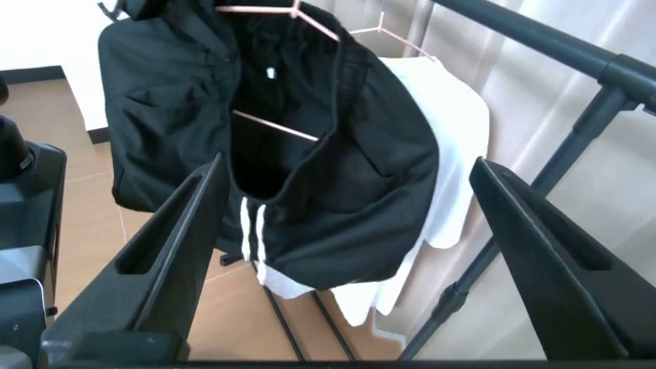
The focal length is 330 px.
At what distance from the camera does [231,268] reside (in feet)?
4.67

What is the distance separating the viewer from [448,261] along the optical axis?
87.5cm

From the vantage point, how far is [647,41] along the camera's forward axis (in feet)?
1.34

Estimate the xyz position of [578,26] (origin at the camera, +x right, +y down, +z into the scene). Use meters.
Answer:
(0.364, -0.229, 0.466)

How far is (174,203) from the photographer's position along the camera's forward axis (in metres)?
0.12

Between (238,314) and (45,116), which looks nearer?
(238,314)

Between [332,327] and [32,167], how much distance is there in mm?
1070

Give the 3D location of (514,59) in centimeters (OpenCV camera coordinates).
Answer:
(31.9, -21.2, 55.1)

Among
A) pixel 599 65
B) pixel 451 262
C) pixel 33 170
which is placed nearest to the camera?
pixel 599 65

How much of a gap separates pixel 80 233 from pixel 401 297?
54.52 inches

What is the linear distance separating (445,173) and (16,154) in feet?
2.24

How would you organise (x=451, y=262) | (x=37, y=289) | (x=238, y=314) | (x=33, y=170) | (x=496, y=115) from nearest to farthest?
(x=37, y=289) < (x=33, y=170) < (x=496, y=115) < (x=451, y=262) < (x=238, y=314)

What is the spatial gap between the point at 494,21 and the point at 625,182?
323 millimetres

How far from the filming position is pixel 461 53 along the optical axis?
2.083ft

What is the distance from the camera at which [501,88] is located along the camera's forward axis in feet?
1.91

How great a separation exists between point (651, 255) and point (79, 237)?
1.82 meters

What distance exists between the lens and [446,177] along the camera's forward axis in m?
0.63

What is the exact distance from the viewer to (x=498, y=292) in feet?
2.47

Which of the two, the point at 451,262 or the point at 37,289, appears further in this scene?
the point at 451,262

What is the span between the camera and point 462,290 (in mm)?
487

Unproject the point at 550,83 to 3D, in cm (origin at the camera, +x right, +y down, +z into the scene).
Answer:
(36.2, -16.3, 52.2)

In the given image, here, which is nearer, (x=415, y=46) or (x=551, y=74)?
(x=551, y=74)

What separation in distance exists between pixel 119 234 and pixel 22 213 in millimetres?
1151
